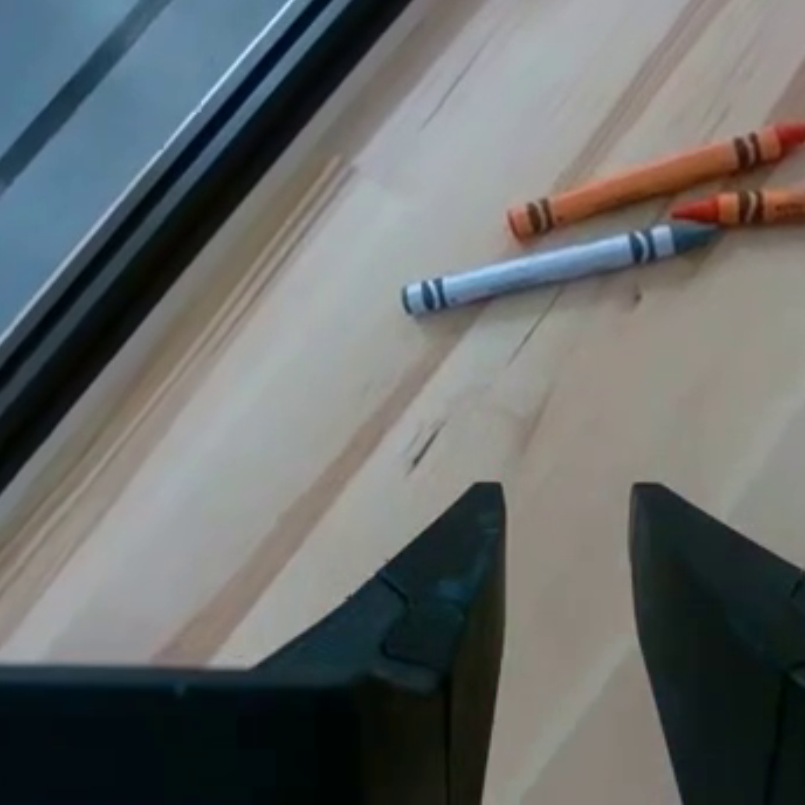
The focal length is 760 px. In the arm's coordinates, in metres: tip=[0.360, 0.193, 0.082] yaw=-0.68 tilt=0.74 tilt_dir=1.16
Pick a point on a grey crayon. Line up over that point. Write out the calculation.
Grey crayon: pixel (560, 265)
Where the gripper would land: (633, 587)
Offset right in the picture ~ -0.014 m
Offset up in the picture ~ 0.089 m
Picture right, in the arm's axes = (cos(yaw), sin(yaw)) = (cos(-0.68), sin(-0.68)) = (0.778, -0.629)
Picture up, in the arm's axes = (-sin(yaw), cos(yaw)) = (0.629, 0.778)
Move = offset right * picture right + offset up * picture up = -0.014 * (0.778, -0.629) + 0.089 * (0.629, 0.778) = (0.045, 0.078) m
New position = tip + move = (0.360, 0.193) + (0.045, 0.078) = (0.405, 0.271) m
Length of the move = sqrt(0.045**2 + 0.078**2) = 0.090 m
Lined up before moving (within 0.02 m)? 0.090 >= 0.02, so no
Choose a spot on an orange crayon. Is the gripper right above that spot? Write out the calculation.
Orange crayon: pixel (721, 160)
Where the gripper would land: (633, 587)
Offset right in the picture ~ 0.033 m
Offset up in the picture ~ 0.115 m
Picture right, in the arm's axes = (cos(yaw), sin(yaw)) = (cos(-0.68), sin(-0.68)) = (0.778, -0.629)
Picture up, in the arm's axes = (-sin(yaw), cos(yaw)) = (0.629, 0.778)
Move = offset right * picture right + offset up * picture up = 0.033 * (0.778, -0.629) + 0.115 * (0.629, 0.778) = (0.098, 0.069) m
New position = tip + move = (0.360, 0.193) + (0.098, 0.069) = (0.458, 0.262) m
Length of the move = sqrt(0.098**2 + 0.069**2) = 0.120 m
Lined up (within 0.02 m)? 0.120 >= 0.02, so no
